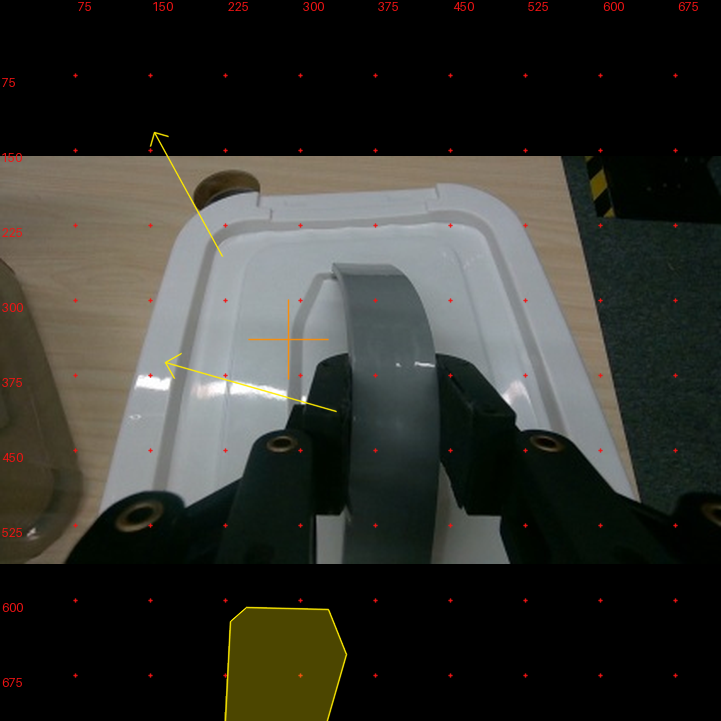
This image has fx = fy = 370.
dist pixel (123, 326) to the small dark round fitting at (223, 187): 13.7 cm.
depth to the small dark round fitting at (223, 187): 28.8 cm.
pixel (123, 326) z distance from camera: 22.4 cm.
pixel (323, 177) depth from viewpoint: 27.8 cm.
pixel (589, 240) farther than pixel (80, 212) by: 80.6 cm.
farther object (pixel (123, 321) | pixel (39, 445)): Pixel (123, 321).
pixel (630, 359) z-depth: 90.3 cm.
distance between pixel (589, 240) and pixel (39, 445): 128.1 cm.
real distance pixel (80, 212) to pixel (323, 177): 18.0 cm.
